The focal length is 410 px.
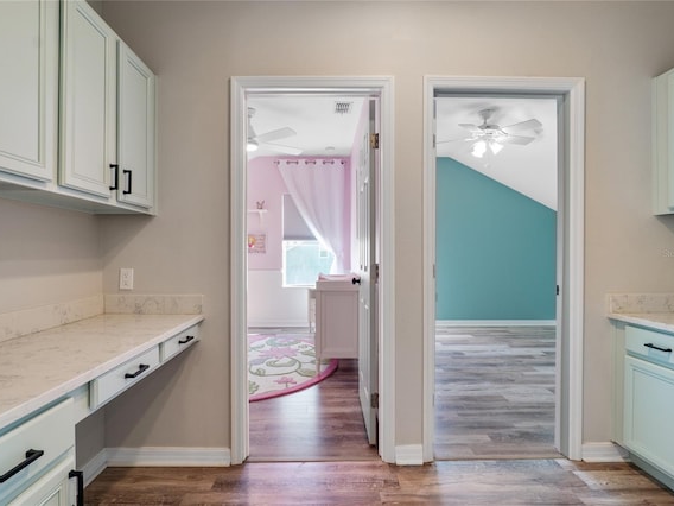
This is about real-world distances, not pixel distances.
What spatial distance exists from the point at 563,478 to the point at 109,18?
11.3ft

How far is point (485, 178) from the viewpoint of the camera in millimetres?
6420

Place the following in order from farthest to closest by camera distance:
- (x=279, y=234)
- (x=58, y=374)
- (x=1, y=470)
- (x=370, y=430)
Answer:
(x=279, y=234) → (x=370, y=430) → (x=58, y=374) → (x=1, y=470)

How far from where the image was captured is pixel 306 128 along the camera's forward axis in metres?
4.75

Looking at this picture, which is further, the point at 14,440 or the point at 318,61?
the point at 318,61

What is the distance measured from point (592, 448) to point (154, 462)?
243 cm

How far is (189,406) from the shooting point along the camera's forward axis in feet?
7.37

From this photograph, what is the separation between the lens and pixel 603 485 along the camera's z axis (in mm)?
2107

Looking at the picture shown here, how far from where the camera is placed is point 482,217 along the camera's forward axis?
21.1 ft

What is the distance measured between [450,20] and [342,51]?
0.62m

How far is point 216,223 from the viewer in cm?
226

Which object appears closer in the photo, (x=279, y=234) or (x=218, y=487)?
(x=218, y=487)

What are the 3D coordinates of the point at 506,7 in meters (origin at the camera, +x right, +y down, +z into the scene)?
(0.93, -1.35, 2.29)

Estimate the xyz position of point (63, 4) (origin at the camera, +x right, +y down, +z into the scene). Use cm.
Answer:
(-100, -90, 146)

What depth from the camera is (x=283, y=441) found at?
251 cm

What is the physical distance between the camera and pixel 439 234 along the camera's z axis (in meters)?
6.40

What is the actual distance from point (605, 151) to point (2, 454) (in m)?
2.86

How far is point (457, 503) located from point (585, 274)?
1.39 meters

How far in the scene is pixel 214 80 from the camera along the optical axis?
223cm

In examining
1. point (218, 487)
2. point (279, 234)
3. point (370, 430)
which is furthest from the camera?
point (279, 234)

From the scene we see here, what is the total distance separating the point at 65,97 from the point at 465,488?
96.5 inches

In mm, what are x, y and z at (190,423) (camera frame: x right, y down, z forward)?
(-813, 943, 2242)

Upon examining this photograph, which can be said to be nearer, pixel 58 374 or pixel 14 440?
pixel 14 440
